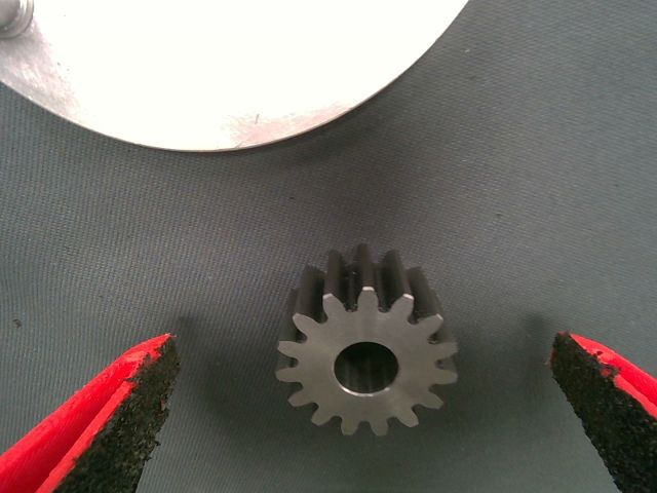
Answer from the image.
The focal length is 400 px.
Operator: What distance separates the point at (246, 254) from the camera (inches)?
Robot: 4.1 inches
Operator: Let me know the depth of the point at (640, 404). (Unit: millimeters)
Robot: 69 millimeters
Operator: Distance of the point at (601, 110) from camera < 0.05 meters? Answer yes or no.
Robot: No
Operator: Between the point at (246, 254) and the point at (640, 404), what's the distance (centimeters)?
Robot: 8.9 centimeters
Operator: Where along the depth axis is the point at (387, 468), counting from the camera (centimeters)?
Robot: 13.4 centimeters
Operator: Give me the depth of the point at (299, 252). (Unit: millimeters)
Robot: 104 millimeters
